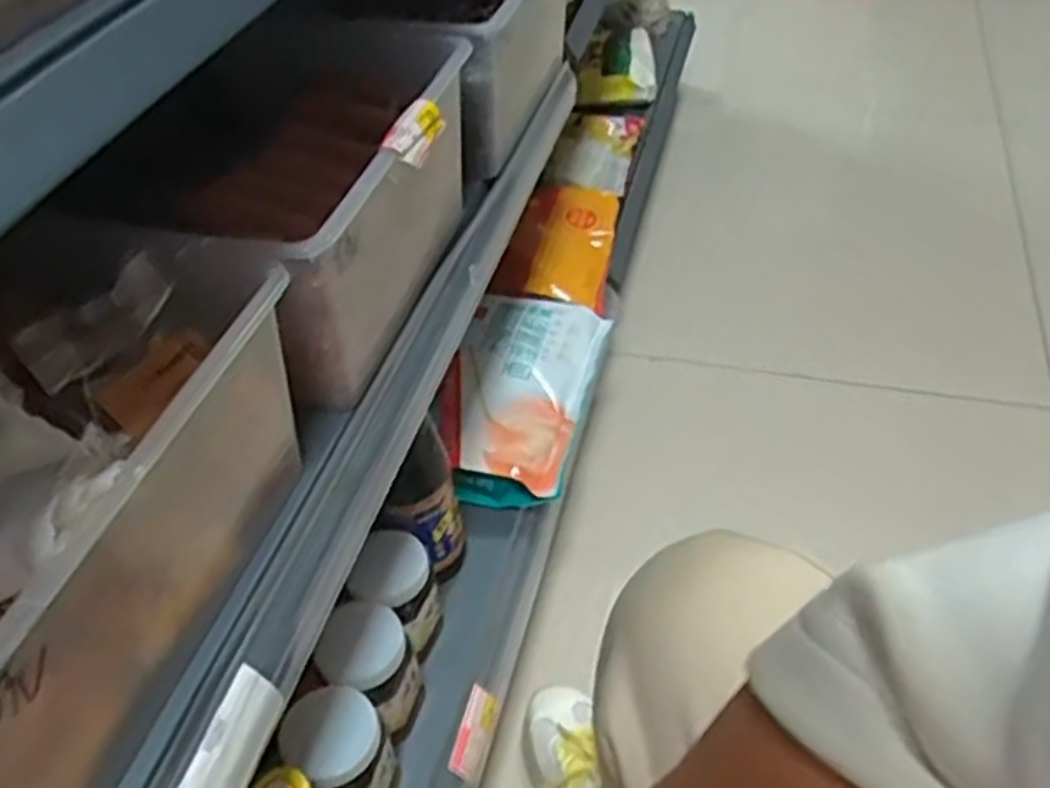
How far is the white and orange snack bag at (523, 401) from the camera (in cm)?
100.0
